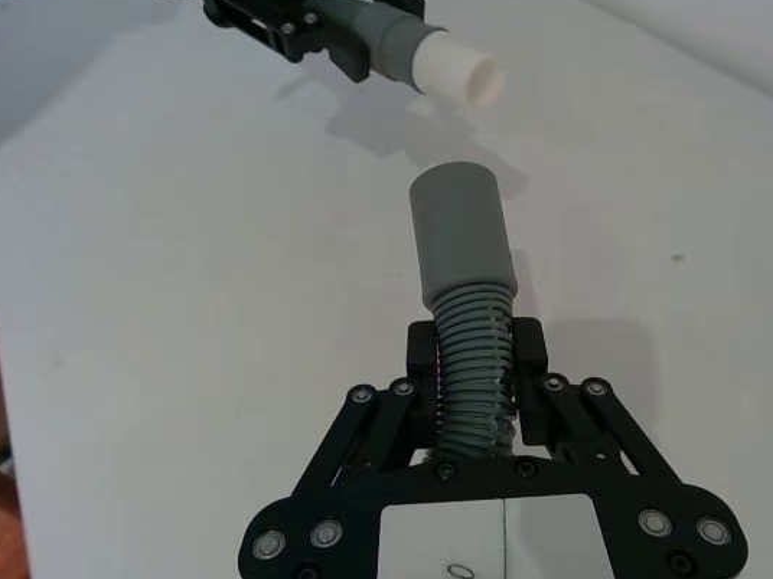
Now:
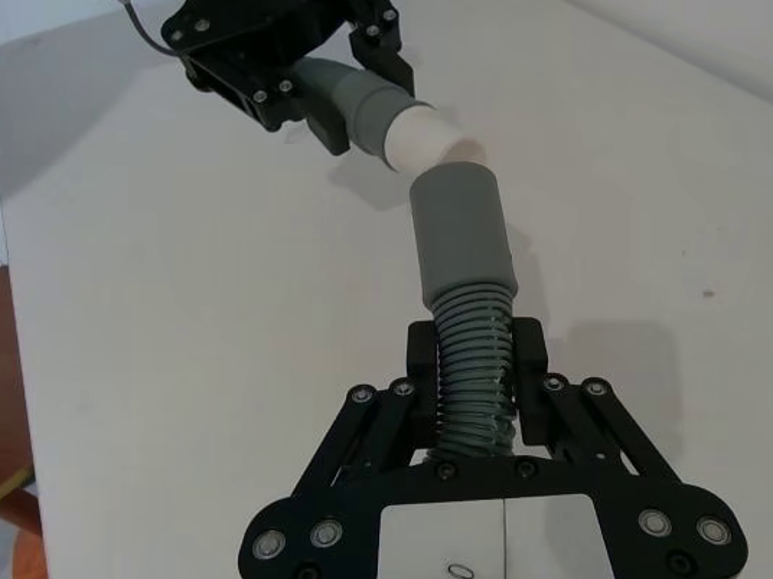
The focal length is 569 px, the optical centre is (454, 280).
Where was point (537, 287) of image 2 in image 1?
[524, 278]
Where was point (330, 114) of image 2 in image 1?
moved
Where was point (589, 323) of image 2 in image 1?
[575, 315]
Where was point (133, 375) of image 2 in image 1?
[115, 353]
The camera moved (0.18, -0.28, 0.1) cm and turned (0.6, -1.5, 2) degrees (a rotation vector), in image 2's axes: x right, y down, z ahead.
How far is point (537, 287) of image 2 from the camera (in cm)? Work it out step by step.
In image 1: (524, 278)
Lens distortion: small
Corrected for the turn = (524, 278) rotated by (-0.6, 1.5, -2) degrees = (539, 281)
Disparity in y = 281 - 287 = -6 px, too small to triangulate
Estimated depth ≈ 29.6 cm
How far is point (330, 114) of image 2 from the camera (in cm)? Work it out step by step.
In image 1: it moved, so can't triangulate
Estimated depth ≈ 20.4 cm
